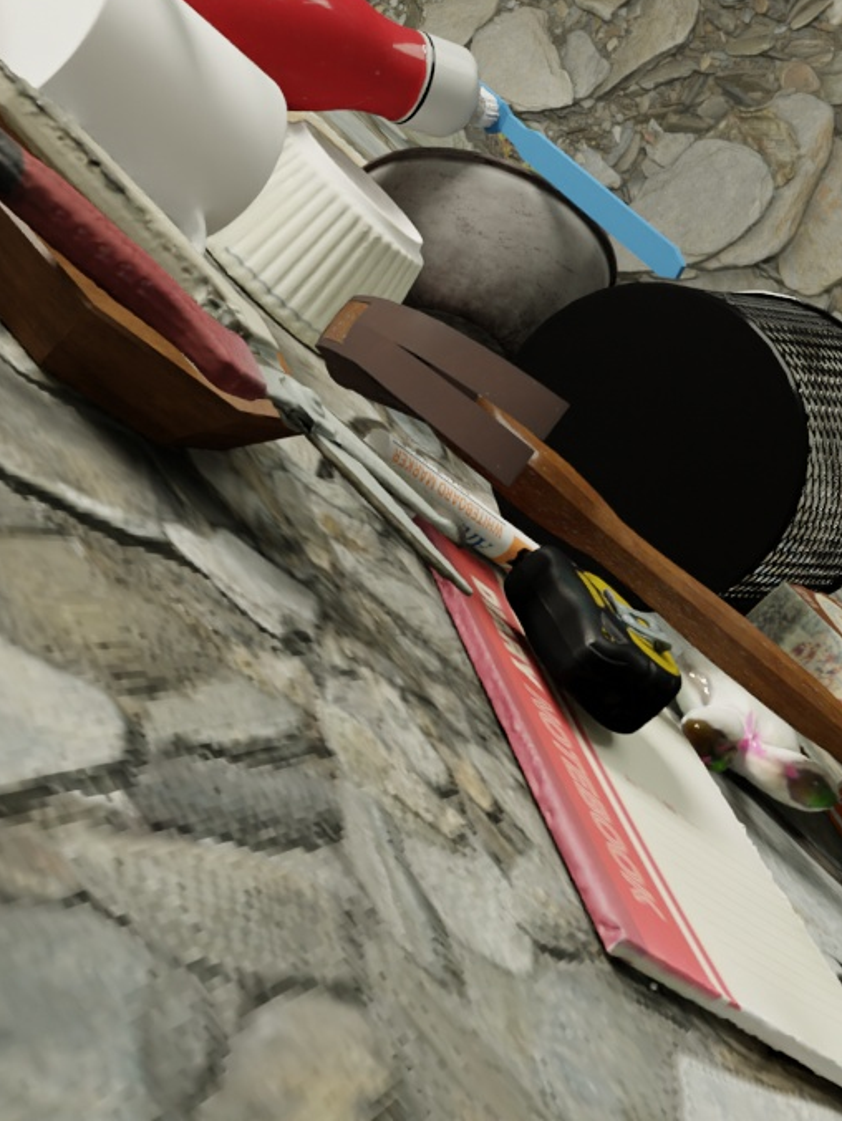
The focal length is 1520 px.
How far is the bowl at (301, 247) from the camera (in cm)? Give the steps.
Edge pixels: (276, 164), (406, 296)
Actual size: about 8.3 cm
Size in the image = sqrt((406 - 276)^2 + (296 - 164)^2) = 185 px
Depth = focal length * actual size / size in the image = 1520 * 8.3 / 185 = 68.2 cm
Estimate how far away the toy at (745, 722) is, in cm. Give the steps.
Edge pixels: (682, 678), (836, 802)
Actual size: about 8.9 cm
Size in the image = sqrt((836 - 682)^2 + (802 - 678)^2) = 198 px
Depth = focal length * actual size / size in the image = 1520 * 8.9 / 198 = 68.3 cm
